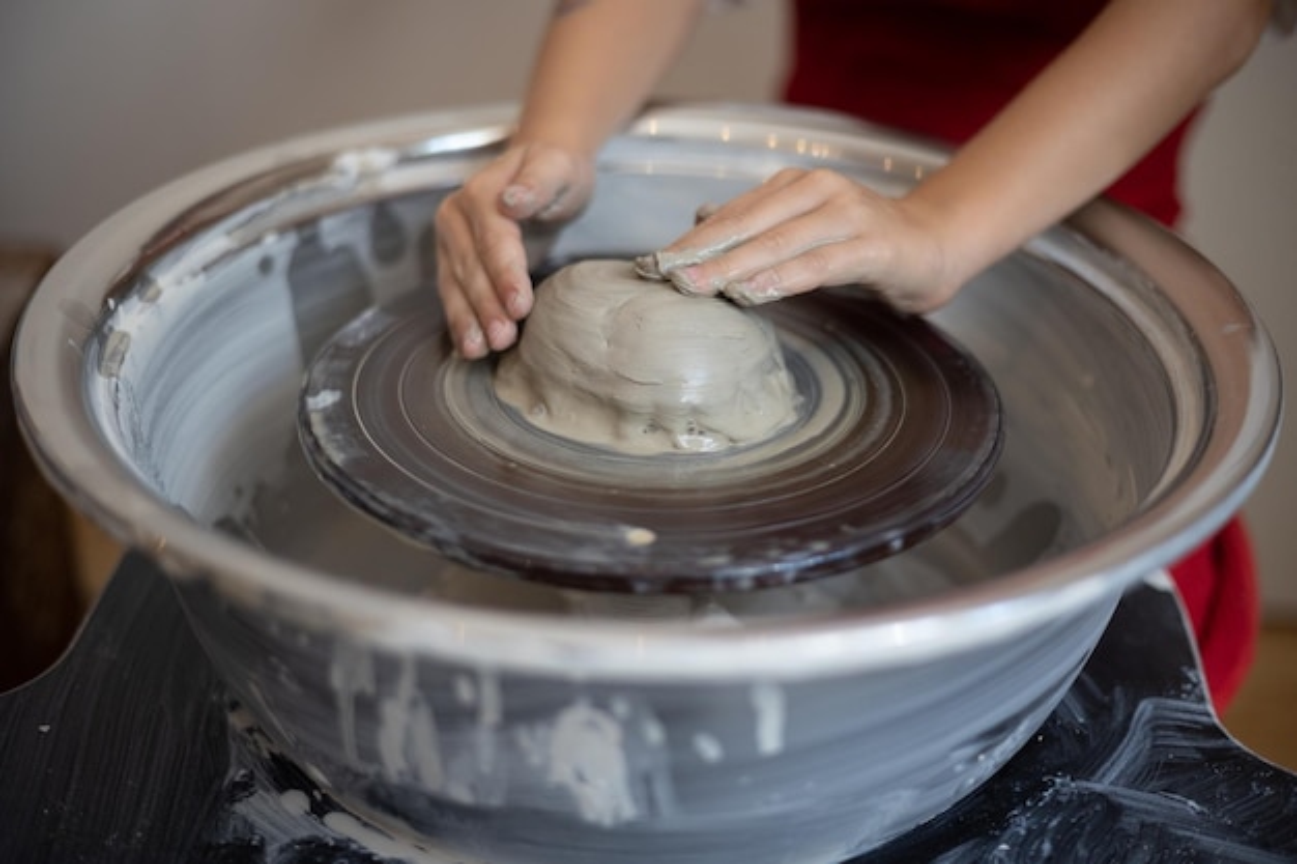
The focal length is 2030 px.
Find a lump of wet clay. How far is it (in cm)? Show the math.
Location: (645, 365)
Opposite edges: (519, 342), (796, 394)
Size in pixels = √((796 − 519)² + (394 − 342)²) = 282 px
Real size ≈ 12.1 cm
Depth = focal length × real size / size in pixels = 2030 × 12.1 / 282 = 87.1 cm
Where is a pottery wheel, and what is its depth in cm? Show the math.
Location: (659, 508)
Opposite edges: (311, 458), (995, 452)
Size in pixels = √((995 − 311)² + (458 − 452)²) = 684 px
Real size ≈ 28.8 cm
Depth = focal length × real size / size in pixels = 2030 × 28.8 / 684 = 85.5 cm
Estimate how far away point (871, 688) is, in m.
0.715
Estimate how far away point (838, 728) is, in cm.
72.3
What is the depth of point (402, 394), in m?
0.906
